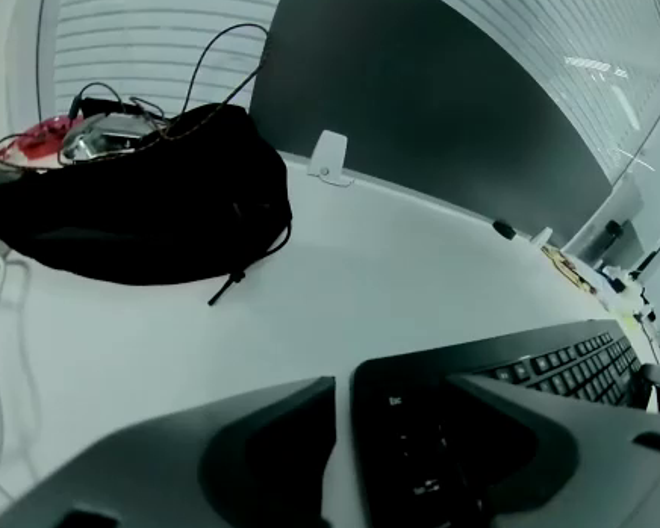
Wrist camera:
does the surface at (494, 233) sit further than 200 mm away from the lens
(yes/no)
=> yes
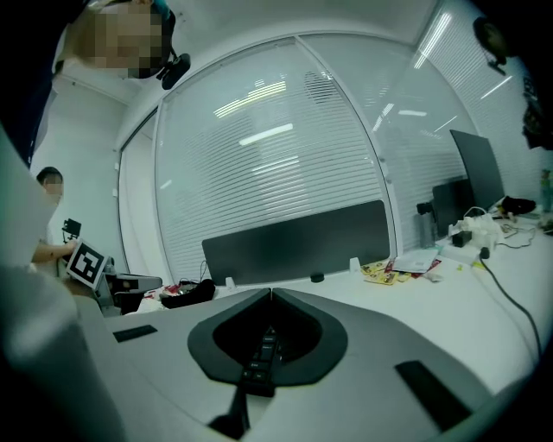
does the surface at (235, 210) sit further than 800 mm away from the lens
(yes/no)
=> no
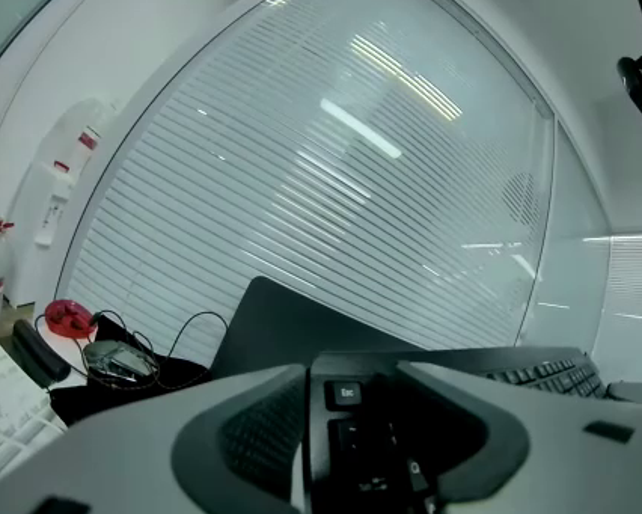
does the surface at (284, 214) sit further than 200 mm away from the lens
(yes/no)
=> yes
